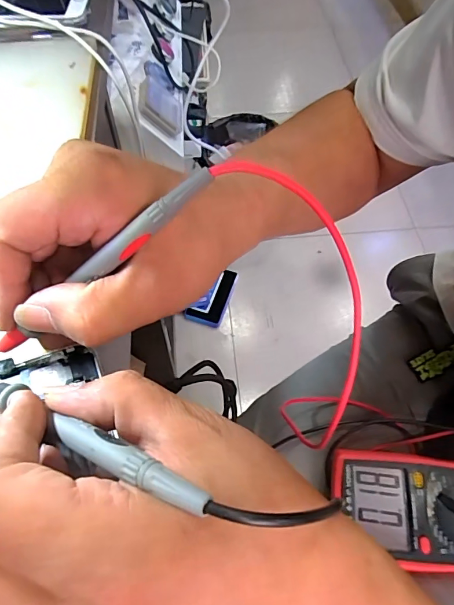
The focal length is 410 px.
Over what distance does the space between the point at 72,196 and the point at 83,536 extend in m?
0.119

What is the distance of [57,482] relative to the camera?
112 mm

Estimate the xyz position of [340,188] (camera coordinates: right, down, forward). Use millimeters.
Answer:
(87, -89, 333)

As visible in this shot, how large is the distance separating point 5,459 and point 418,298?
43.2 centimetres

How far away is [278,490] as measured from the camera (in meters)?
0.138

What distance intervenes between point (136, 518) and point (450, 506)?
325 mm

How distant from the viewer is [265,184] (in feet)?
0.809

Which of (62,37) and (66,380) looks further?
(62,37)

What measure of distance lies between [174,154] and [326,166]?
0.690ft

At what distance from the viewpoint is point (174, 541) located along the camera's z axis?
0.107m

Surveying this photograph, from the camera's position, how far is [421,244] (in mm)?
1290

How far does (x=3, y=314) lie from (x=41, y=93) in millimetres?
227

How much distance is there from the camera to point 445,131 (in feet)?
0.940

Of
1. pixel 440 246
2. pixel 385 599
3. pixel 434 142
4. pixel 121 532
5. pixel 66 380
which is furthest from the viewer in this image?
pixel 440 246

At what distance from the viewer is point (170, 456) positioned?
136mm

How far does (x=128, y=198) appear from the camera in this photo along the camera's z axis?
6.52 inches

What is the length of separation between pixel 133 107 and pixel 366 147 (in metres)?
0.229

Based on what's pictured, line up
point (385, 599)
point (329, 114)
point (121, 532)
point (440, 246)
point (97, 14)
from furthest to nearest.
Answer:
point (440, 246)
point (97, 14)
point (329, 114)
point (385, 599)
point (121, 532)

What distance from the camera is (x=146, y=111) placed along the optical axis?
435mm

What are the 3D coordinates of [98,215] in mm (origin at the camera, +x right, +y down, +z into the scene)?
(-53, -35, 163)

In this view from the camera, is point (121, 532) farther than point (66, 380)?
No

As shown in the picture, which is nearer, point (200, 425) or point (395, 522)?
point (200, 425)

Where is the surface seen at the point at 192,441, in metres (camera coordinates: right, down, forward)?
(-0.013, 0.048, 0.139)
